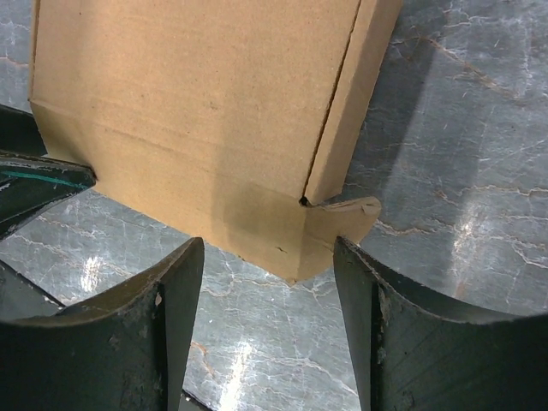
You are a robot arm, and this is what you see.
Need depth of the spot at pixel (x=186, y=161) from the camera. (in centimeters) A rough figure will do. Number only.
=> 15
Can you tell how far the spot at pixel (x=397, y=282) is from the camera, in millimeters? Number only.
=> 94
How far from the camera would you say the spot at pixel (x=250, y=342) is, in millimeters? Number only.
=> 211
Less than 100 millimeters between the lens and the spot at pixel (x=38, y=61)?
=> no
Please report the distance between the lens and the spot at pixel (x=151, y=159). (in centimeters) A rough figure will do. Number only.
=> 16
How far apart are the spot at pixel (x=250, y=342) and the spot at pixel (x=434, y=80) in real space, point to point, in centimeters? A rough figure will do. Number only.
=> 18
